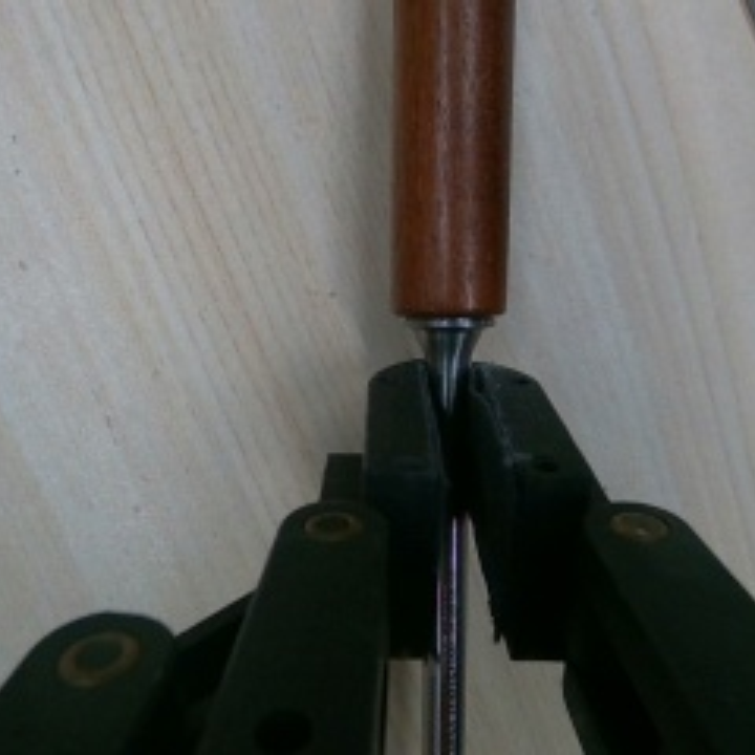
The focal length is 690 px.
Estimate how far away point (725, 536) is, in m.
0.130
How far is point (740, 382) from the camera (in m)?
0.126
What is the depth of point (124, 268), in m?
0.107
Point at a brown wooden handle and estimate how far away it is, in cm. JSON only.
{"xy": [451, 33], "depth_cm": 7.9}
